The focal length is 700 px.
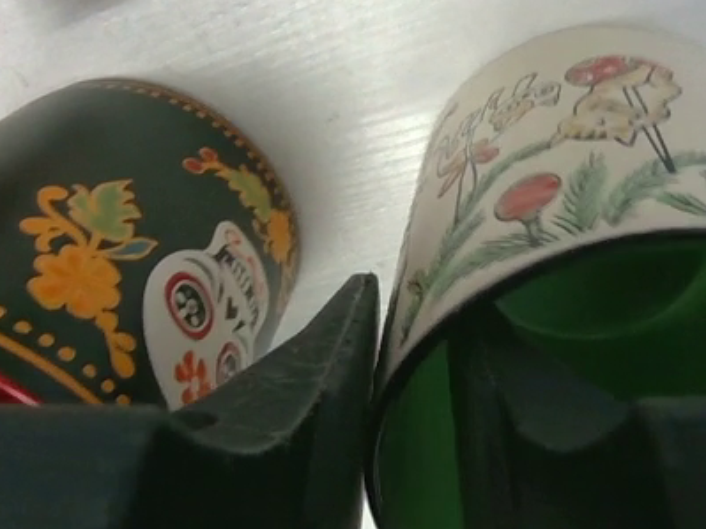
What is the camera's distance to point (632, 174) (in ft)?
0.34

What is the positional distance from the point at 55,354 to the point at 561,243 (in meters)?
0.09

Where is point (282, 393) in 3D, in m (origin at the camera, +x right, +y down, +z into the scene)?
(-0.008, 0.015, 0.086)

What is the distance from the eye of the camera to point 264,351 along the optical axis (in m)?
0.10

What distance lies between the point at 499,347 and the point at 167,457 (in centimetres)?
6.7

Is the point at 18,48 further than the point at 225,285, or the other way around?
the point at 18,48

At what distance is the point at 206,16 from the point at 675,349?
0.17m

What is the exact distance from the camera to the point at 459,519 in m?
0.15

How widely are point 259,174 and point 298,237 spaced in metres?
0.03

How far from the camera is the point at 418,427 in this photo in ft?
0.48

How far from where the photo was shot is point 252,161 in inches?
8.04

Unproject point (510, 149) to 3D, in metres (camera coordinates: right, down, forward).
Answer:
(0.030, -0.022, 0.129)

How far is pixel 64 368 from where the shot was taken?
0.12 m

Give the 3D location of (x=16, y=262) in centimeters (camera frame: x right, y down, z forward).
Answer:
(-6.1, -0.1, 13.3)

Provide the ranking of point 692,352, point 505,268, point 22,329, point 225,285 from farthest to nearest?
point 692,352, point 225,285, point 22,329, point 505,268

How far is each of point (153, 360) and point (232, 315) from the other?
0.03 metres

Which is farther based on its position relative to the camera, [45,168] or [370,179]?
[370,179]

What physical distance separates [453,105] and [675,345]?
0.10 meters

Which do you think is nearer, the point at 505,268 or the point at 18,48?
the point at 505,268

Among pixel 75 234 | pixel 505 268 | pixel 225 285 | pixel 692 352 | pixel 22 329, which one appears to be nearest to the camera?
pixel 505 268

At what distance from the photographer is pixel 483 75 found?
0.18m

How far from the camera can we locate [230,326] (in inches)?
6.65

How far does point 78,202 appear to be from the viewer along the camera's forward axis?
0.498 feet
